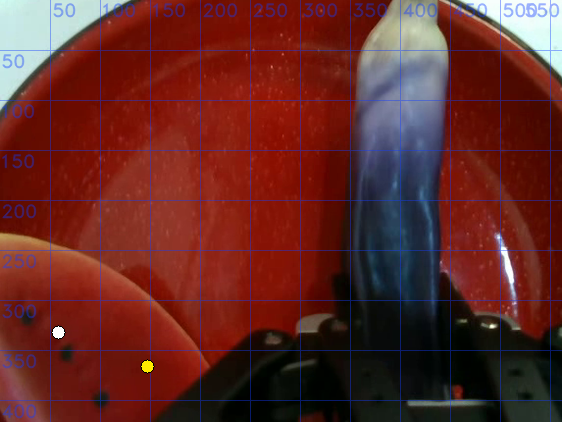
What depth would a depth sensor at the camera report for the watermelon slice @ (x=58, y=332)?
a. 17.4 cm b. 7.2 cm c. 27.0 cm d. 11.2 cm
a
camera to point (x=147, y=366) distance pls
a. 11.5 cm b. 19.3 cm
b
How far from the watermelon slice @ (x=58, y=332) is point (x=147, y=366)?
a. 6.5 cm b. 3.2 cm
b
